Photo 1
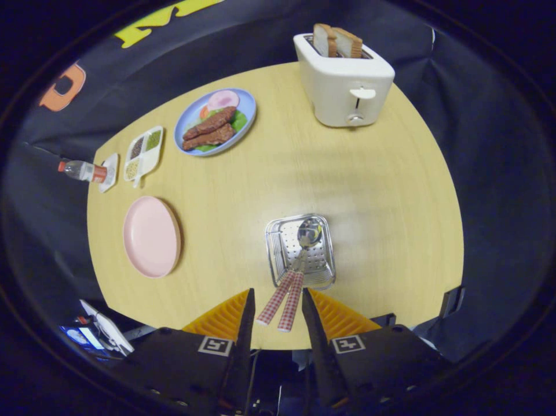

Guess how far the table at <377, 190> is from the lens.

30.0 cm

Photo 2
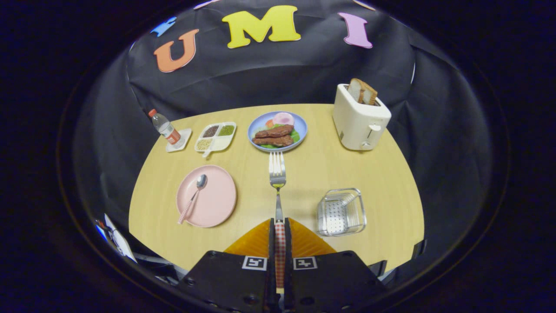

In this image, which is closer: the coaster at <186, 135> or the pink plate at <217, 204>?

The pink plate

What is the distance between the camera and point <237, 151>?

46.6 cm

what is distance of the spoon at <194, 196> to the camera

35.3 cm

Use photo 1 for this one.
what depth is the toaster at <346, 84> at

19.0 cm

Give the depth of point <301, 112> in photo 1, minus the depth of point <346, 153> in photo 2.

-7.3 cm

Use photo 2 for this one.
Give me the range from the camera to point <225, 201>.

34.3 cm

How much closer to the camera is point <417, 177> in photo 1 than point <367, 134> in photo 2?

6.3 cm

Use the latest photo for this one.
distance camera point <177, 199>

32.2 cm

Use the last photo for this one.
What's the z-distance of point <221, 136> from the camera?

49.1 cm

